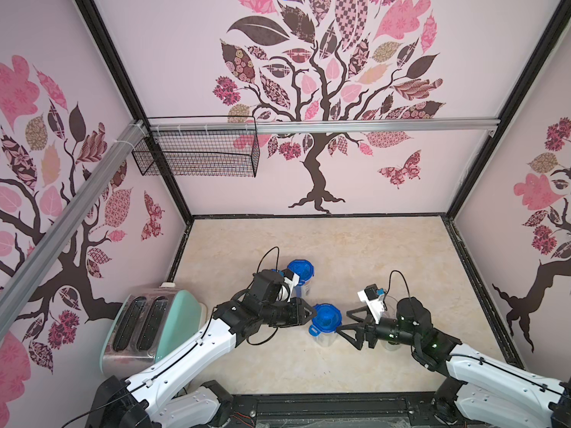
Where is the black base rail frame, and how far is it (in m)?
(396, 410), 0.768 m
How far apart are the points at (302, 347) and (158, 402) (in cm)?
50.9
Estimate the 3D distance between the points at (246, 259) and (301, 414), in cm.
57.1
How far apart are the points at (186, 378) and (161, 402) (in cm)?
4.8
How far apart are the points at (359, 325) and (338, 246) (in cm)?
49.7
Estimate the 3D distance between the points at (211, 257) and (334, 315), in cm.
57.3
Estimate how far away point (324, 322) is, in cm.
77.4
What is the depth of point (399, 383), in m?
0.81
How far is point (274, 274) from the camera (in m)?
0.64
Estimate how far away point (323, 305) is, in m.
0.81
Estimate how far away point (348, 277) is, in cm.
104.2
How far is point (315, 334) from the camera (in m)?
0.75
